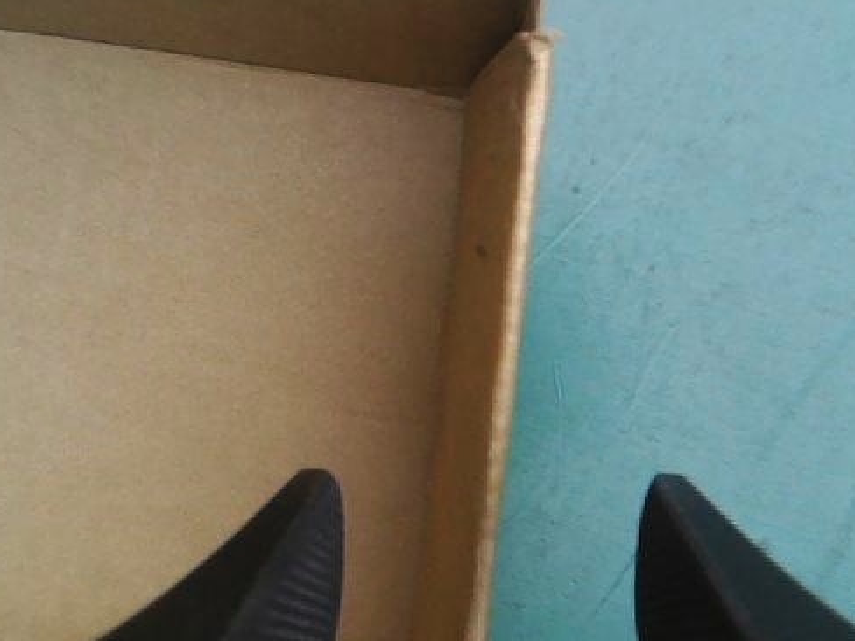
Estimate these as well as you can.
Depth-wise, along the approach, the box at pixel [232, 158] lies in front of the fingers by 5.4 inches.
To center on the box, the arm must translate left.
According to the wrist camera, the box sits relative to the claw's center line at 1.0 inches up.
